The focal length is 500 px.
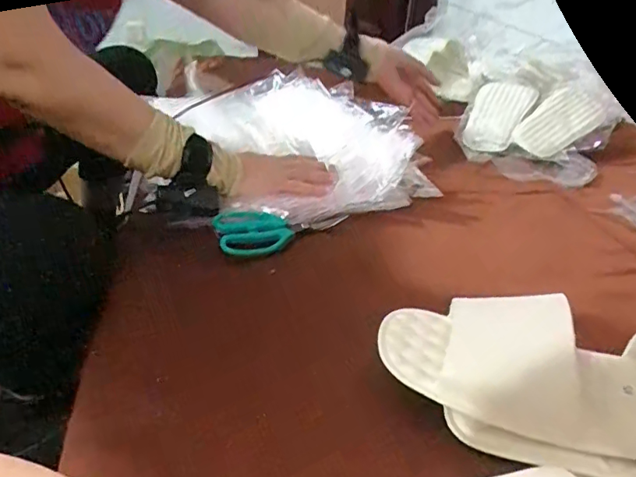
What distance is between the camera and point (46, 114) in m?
0.48

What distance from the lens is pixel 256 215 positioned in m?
0.58

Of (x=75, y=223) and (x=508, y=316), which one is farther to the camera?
(x=75, y=223)

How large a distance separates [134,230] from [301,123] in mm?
507

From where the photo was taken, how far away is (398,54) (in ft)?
2.64

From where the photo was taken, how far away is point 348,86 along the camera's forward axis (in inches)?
35.20

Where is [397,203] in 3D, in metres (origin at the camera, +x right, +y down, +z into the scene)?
(0.098, -0.043, 0.625)

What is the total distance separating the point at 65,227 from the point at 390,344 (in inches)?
15.31

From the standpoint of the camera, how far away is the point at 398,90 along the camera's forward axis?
85.1 centimetres

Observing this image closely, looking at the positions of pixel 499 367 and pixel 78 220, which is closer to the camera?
pixel 499 367

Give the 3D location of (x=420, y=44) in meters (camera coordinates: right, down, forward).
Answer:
(0.227, -0.430, 1.117)

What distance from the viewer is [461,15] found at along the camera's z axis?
1.13 m

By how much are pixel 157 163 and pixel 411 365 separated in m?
0.35

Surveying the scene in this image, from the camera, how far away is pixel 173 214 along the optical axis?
23.55 inches

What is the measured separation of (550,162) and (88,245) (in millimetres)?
689

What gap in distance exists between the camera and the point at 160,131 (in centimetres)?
53.7

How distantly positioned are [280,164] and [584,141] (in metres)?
0.54

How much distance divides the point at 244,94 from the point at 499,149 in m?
0.43

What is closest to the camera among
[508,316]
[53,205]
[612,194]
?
[508,316]

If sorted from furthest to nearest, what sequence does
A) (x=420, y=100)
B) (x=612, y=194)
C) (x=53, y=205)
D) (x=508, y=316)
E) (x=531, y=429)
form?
1. (x=420, y=100)
2. (x=612, y=194)
3. (x=53, y=205)
4. (x=508, y=316)
5. (x=531, y=429)

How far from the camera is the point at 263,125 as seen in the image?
3.056 ft

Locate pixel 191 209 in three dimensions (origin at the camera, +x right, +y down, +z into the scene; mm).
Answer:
(-152, -35, 603)

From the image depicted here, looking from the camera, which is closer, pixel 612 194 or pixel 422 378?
pixel 422 378
